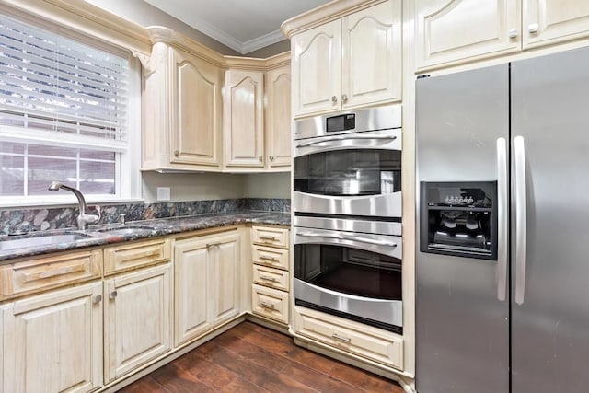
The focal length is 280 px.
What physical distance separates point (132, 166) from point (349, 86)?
1.78 metres

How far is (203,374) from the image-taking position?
182 cm

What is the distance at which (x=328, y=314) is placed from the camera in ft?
6.35

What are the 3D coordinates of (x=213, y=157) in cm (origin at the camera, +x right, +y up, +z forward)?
(-73, 35, 252)

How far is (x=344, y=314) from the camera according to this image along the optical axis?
1858 millimetres

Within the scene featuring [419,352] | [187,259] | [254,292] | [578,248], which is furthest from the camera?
[254,292]

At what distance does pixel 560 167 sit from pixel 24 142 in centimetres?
290

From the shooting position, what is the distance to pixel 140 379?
5.78ft

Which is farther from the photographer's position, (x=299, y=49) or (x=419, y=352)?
(x=299, y=49)

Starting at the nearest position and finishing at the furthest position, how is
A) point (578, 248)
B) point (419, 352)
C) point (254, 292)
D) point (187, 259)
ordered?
1. point (578, 248)
2. point (419, 352)
3. point (187, 259)
4. point (254, 292)

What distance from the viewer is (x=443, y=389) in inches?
59.1

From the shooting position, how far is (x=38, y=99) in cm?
180

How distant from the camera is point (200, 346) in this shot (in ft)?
7.00

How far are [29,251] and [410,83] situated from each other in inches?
82.6

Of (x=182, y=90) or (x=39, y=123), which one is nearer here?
(x=39, y=123)

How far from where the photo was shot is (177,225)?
6.48 feet

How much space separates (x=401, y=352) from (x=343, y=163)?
119 cm

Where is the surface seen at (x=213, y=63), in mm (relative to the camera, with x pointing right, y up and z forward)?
(-713, 1181, 2488)

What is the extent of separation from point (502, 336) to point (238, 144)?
2299 millimetres

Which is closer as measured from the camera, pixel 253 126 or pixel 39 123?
pixel 39 123

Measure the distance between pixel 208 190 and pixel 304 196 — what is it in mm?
1259

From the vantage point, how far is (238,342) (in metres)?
2.19

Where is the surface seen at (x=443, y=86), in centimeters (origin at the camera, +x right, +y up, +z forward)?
(78, 58, 148)
